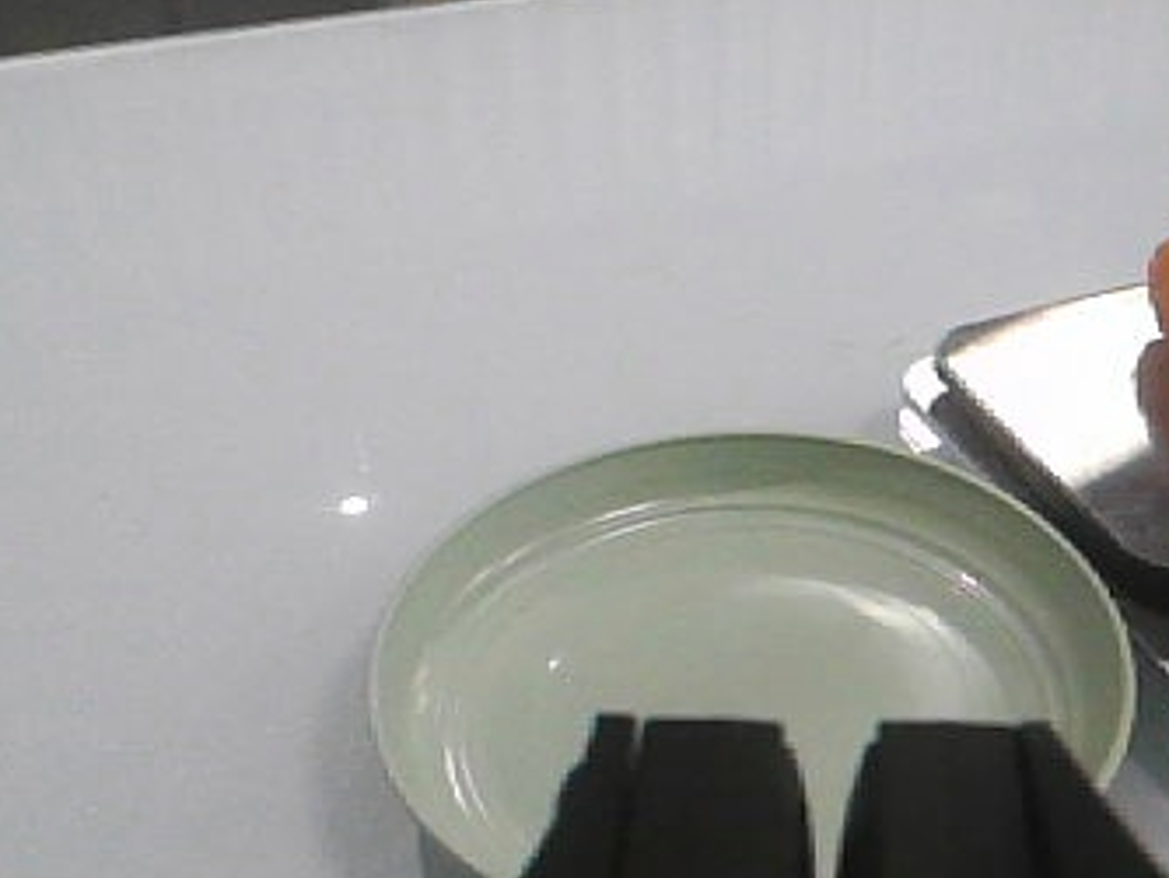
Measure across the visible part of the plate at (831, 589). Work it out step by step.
Actual size ≈ 19.5 cm
Edge pixels: (384, 627), (1128, 715)
Size in the image = √((1128 - 384)² + (715 - 627)²) = 749 px
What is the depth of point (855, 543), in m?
0.517
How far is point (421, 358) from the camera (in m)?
0.617
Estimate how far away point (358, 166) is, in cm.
74.3
